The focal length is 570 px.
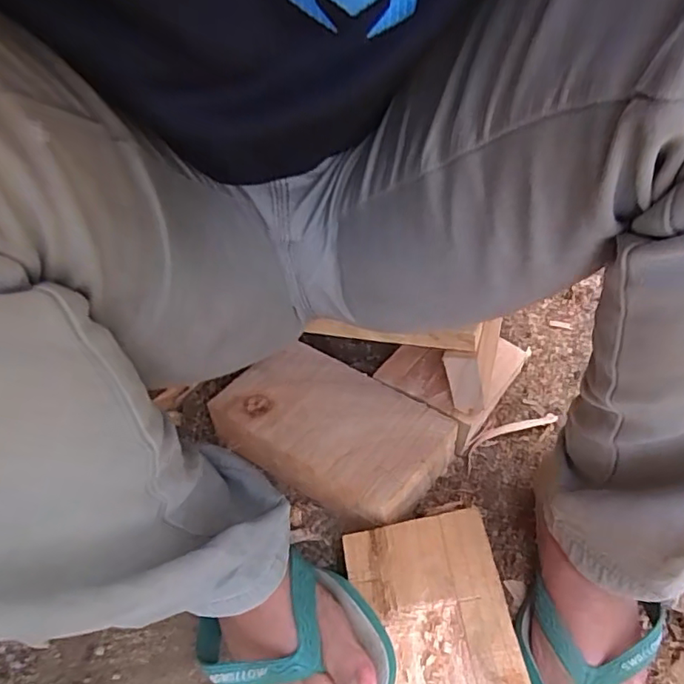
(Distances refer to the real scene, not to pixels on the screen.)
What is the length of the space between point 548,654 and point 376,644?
0.132m

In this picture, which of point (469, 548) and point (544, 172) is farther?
point (469, 548)

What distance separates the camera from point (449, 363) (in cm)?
49.2

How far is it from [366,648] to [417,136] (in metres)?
0.316

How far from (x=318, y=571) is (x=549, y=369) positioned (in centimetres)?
35.1

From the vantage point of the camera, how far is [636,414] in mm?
249

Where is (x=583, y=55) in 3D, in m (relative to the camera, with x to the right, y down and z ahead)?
(0.070, -0.080, 0.166)

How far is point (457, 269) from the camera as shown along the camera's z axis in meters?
0.284

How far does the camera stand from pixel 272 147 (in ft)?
0.733

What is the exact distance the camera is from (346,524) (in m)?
0.501

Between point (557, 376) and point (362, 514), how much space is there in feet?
0.920

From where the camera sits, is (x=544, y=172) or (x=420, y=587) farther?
(x=420, y=587)

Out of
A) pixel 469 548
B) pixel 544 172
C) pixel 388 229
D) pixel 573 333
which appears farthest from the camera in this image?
pixel 573 333

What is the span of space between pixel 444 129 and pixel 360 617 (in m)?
0.316

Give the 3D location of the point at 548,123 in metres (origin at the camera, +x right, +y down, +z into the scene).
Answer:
(0.068, -0.069, 0.188)

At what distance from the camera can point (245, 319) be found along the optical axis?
369mm

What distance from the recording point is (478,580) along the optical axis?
413mm

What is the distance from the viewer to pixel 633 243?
181 mm

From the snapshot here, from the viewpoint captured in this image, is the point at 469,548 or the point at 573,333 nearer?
the point at 469,548

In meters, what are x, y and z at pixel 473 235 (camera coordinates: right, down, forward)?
(0.061, -0.047, 0.261)

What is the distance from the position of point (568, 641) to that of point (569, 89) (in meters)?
0.374

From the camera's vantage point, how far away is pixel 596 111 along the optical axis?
0.167 meters

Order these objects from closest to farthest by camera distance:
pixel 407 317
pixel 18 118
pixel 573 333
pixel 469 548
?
1. pixel 18 118
2. pixel 407 317
3. pixel 469 548
4. pixel 573 333
